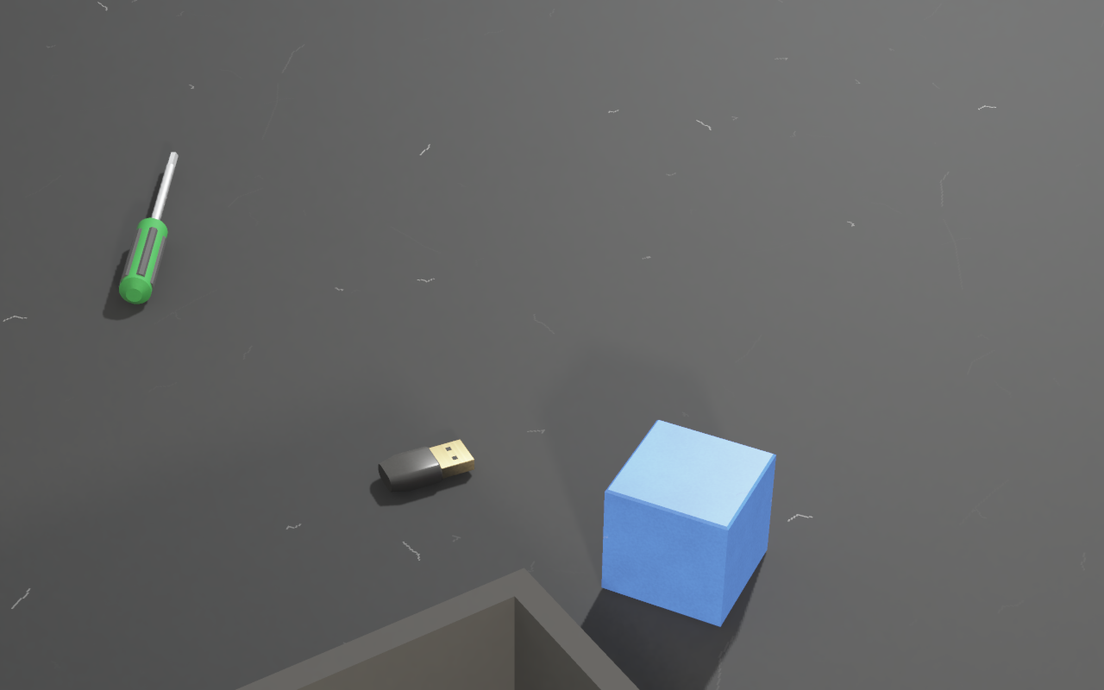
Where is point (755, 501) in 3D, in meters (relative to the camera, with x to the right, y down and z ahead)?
(0.061, 0.047, 0.607)

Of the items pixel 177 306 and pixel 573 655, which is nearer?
pixel 573 655

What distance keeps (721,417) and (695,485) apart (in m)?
0.10

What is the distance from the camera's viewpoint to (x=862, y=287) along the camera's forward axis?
29.98 inches

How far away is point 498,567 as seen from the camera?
24.81 inches

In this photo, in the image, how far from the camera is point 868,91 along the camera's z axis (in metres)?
0.89

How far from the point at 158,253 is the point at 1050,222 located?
0.35 metres

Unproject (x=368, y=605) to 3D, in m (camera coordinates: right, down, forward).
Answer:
(-0.056, 0.079, 0.616)

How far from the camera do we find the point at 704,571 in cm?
59.9

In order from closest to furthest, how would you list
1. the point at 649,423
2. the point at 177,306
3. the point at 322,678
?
the point at 322,678 → the point at 649,423 → the point at 177,306

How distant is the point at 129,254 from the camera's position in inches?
29.70

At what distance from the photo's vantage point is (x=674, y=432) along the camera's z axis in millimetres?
623

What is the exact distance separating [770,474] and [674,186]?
9.08 inches

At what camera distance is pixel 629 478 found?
0.60 metres

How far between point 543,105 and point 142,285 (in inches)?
8.49

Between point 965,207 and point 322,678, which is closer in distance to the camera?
point 322,678

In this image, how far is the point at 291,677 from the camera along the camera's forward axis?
1.592 feet
